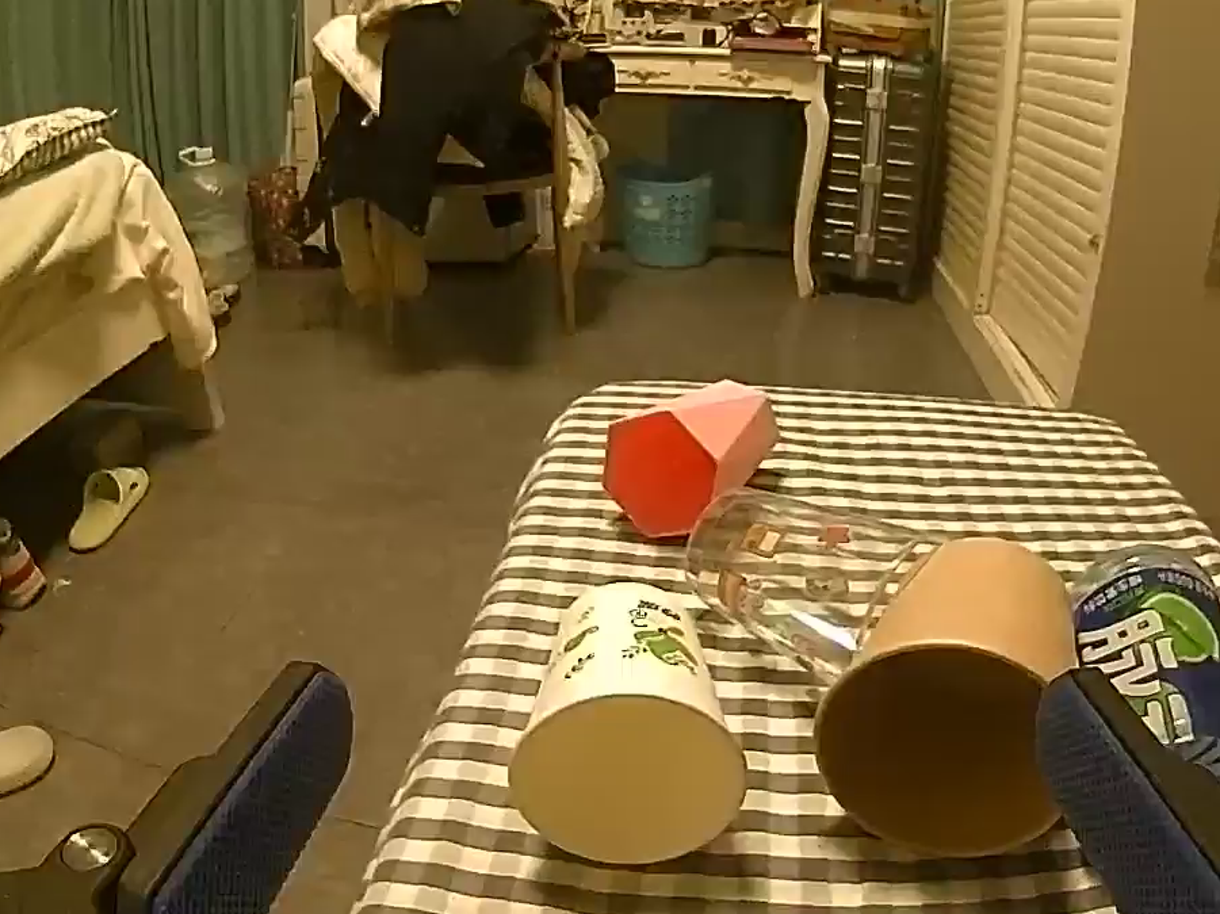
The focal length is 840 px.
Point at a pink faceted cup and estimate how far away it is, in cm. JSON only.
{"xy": [687, 451], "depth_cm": 39.0}
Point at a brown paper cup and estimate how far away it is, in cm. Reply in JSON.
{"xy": [948, 700], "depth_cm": 28.6}
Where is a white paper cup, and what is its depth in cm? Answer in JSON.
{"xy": [628, 726], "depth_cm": 22.4}
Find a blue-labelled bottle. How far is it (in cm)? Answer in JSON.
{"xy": [1171, 660], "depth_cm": 23.6}
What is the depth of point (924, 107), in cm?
213.5
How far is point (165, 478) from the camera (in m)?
1.354
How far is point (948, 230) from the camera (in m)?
2.337
